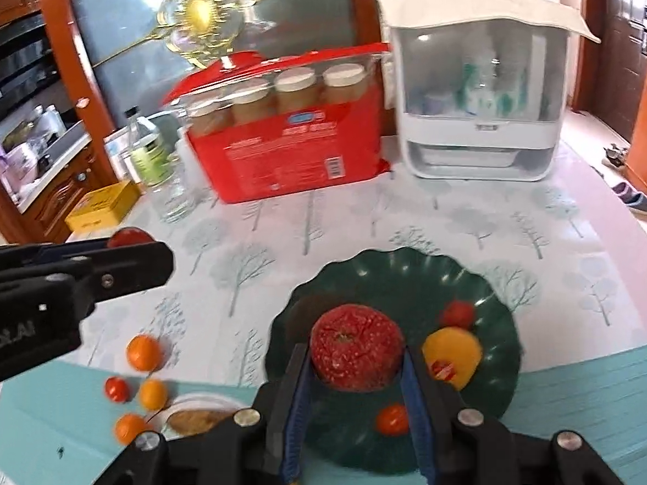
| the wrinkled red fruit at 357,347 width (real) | 3.2 centimeters |
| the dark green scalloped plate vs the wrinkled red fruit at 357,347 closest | the wrinkled red fruit |
